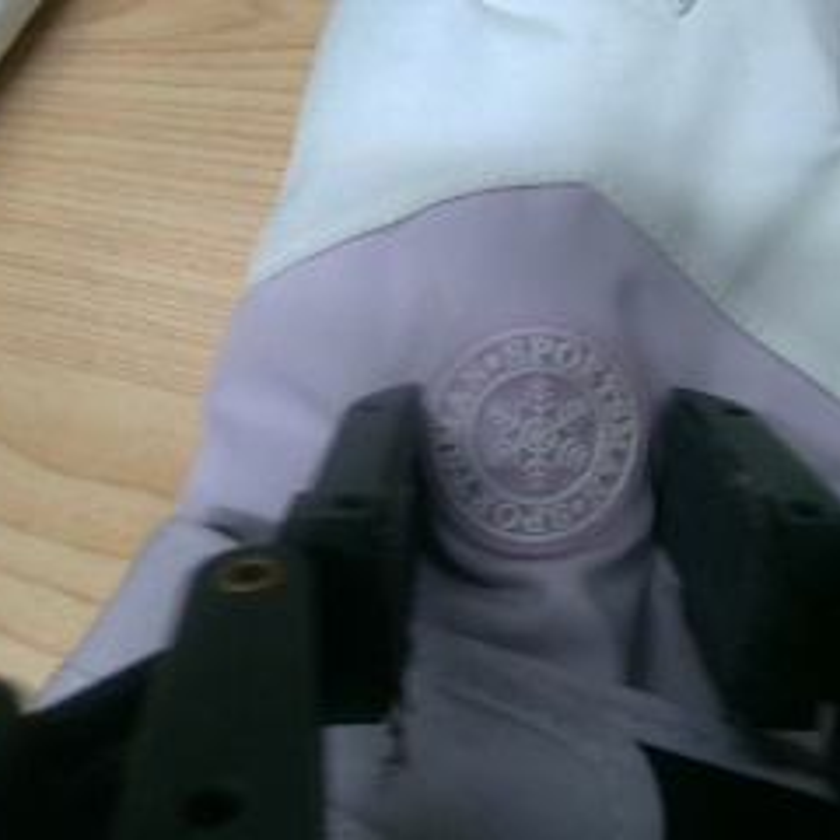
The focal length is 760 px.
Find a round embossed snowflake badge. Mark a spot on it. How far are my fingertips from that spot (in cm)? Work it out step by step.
Where the fingertips would meet: at (527, 463), depth ≈ 11.2 cm
Round embossed snowflake badge: at (537, 428), depth ≈ 8.6 cm
Forward = object depth − fingertip depth = 8.6 − 11.2 = -2.6 cm
Right of the fingertips ≈ -0.1 cm
Down from the fingertips ≈ -0.5 cm
Straight-line distance = √(forward² + right² + down²) = √((-2.6)² + (-0.1)² + (-0.5)²) = 2.6 cm
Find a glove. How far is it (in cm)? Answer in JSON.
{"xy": [631, 201], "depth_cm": 9.1}
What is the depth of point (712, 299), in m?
0.09
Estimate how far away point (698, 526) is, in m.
0.08
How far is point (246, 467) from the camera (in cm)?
10.1
